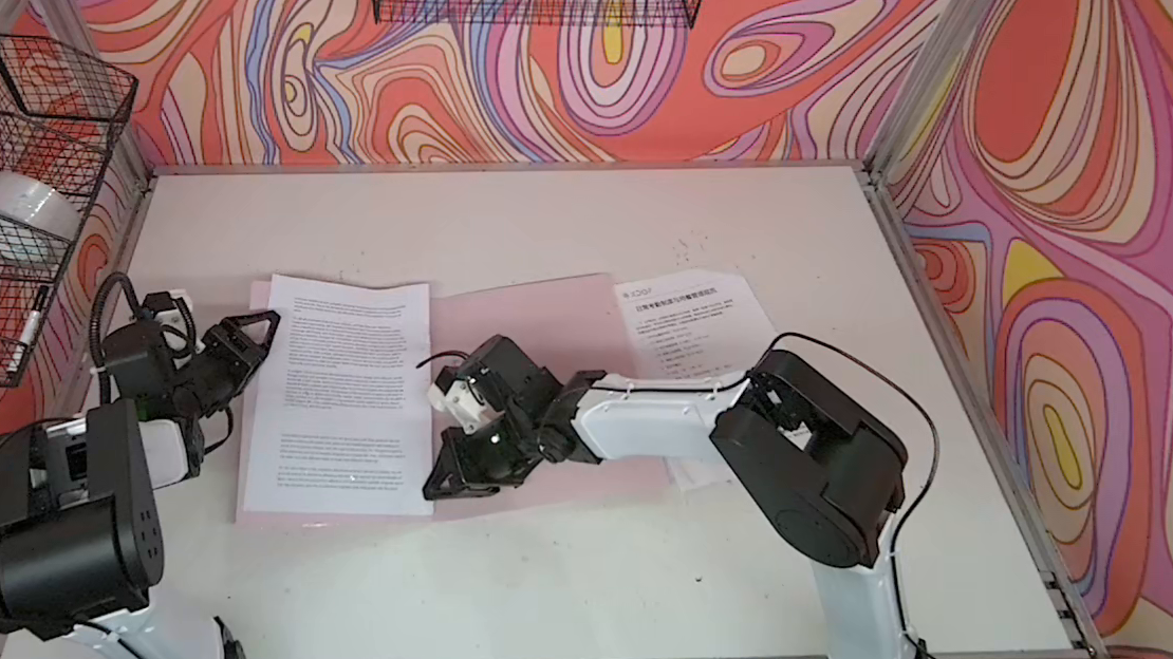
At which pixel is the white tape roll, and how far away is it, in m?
(8, 210), 0.720 m
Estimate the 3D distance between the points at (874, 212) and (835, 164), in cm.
11.9
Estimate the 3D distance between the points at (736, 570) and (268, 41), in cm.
90.8
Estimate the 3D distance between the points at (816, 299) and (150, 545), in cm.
90.9
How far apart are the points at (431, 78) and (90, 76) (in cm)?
46.9
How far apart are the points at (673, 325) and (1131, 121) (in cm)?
53.1
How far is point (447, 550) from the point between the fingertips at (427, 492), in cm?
6.7
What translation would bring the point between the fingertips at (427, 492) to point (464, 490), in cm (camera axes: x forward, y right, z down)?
-8.8, 4.4, -3.0
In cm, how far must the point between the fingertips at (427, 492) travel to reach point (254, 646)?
24.9
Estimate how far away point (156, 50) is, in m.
1.105
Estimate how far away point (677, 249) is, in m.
1.134
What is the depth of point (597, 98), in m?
1.200
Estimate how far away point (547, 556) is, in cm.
85.7
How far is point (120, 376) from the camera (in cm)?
73.4
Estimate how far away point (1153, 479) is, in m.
0.767
